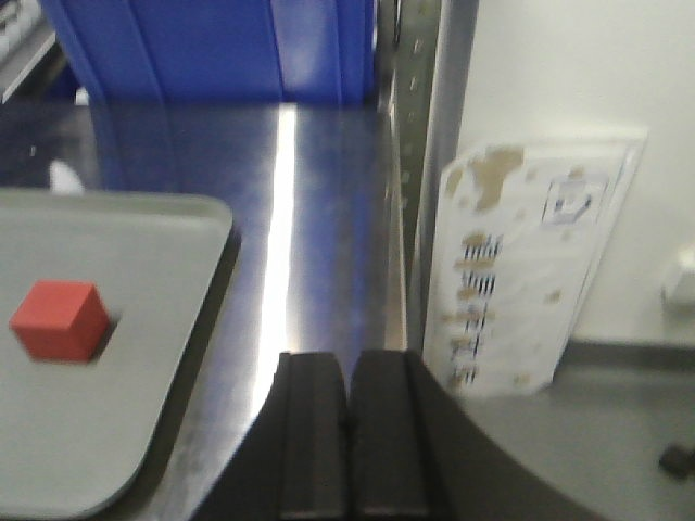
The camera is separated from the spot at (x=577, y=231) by 0.903 metres.
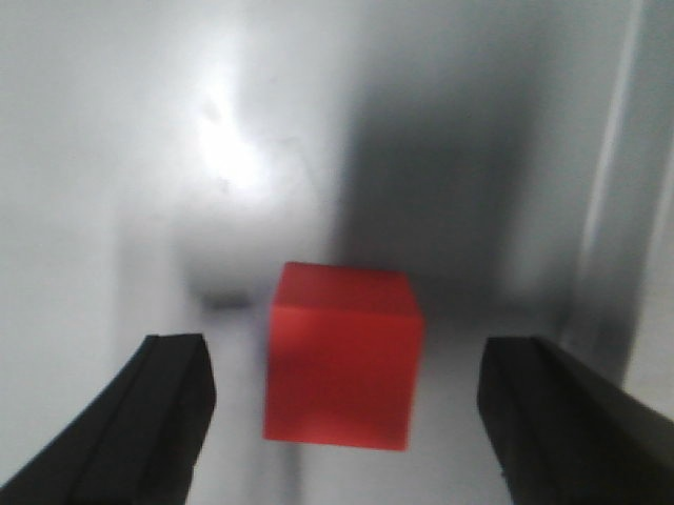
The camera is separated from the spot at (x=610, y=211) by 0.146 metres.
